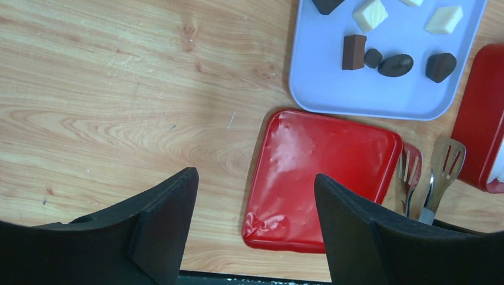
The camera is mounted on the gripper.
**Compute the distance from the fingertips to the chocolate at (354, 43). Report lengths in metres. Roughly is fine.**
0.20 m

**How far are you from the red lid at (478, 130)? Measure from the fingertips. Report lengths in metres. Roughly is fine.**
0.33 m

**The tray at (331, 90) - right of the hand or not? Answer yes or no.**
yes

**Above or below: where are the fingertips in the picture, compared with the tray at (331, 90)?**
below

